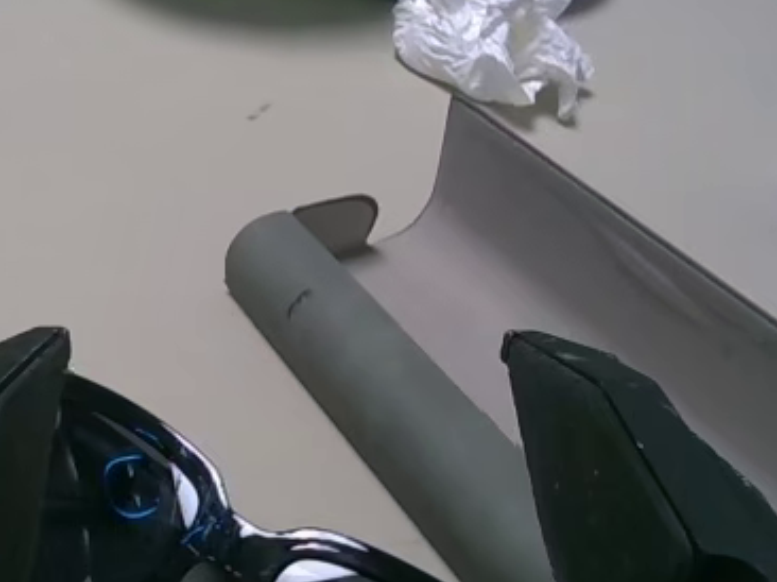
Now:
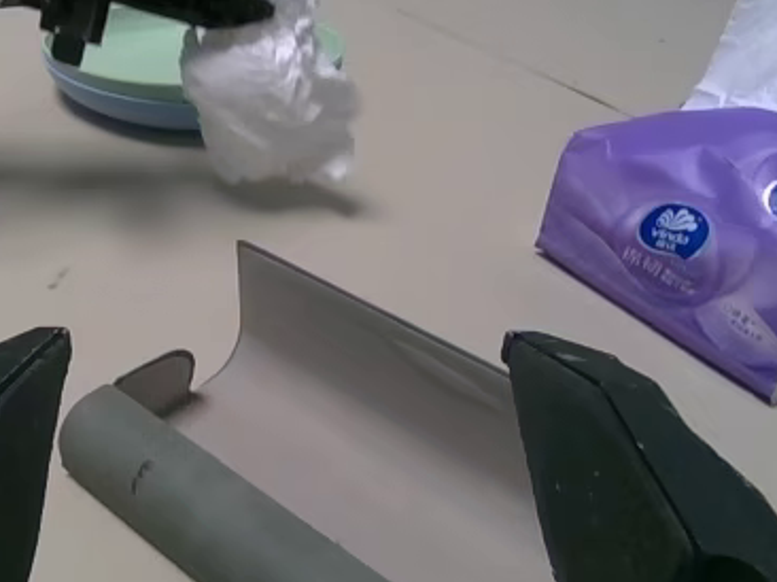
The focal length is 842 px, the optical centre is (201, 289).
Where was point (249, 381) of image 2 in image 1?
[431, 246]
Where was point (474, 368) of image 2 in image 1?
[686, 273]
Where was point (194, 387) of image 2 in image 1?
[372, 240]
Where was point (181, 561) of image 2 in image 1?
[319, 394]
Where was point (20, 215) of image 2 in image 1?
[232, 44]
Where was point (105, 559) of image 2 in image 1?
[245, 375]
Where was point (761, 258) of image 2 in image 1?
out of view
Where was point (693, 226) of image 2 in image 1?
out of view
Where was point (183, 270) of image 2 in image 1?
[386, 128]
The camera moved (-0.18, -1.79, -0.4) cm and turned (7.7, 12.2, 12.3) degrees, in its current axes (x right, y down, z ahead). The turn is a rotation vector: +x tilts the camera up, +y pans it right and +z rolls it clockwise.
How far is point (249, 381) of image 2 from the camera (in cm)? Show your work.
Match in image 1: (431, 246)
Lens distortion: small
Corrected for the turn = (431, 246) rotated by (-7.7, -12.2, -12.3) degrees = (245, 331)
Disparity in y = 331 - 381 = -50 px
Pixels from centre = 331 - 289 = 42 px
Depth = (focal length · move down - pixels from centre · move ahead) / disparity = (842 · (-1.79) - 42 · (-0.4)) / (-50) = (-1507.18 - (-16.8)) / (-50) = -1490.38 / (-50) = 29.8 cm
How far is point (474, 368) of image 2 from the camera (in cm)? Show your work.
Match in image 1: (686, 273)
Lens distortion: small
Corrected for the turn = (686, 273) rotated by (-7.7, -12.2, -12.3) degrees = (470, 307)
Disparity in y = 307 - 368 = -61 px
Pixels from centre = 307 - 289 = 18 px
Depth = (focal length · move down - pixels from centre · move ahead) / disparity = (842 · (-1.79) - 18 · (-0.4)) / (-61) = (-1507.18 - (-7.2)) / (-61) = -1499.98 / (-61) = 24.6 cm
